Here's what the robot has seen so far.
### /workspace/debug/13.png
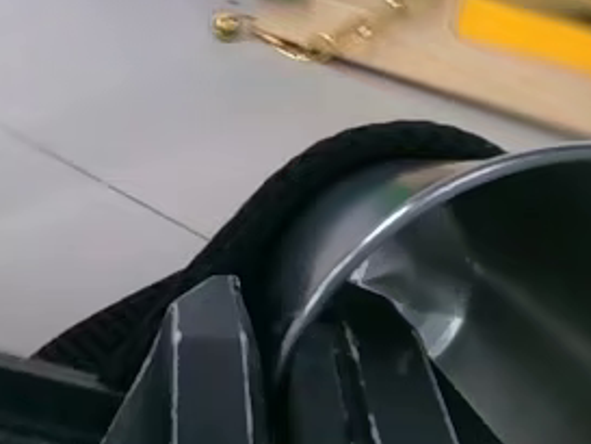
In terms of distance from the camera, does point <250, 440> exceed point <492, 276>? no
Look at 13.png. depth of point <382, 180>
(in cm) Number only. 9.2
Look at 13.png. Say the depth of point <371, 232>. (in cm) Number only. 7.8
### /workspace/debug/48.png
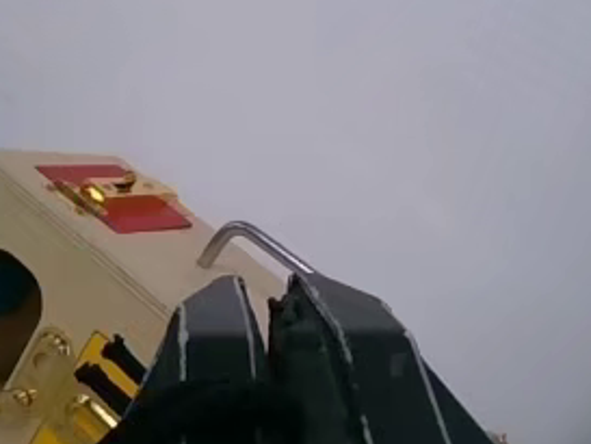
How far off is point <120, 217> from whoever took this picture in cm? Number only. 40.7
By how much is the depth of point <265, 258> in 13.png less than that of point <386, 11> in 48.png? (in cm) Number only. 58.2
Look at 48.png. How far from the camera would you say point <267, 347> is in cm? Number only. 8.5
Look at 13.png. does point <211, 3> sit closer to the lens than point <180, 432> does no
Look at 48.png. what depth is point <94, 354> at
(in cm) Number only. 36.6
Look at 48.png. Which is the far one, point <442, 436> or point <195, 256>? point <195, 256>
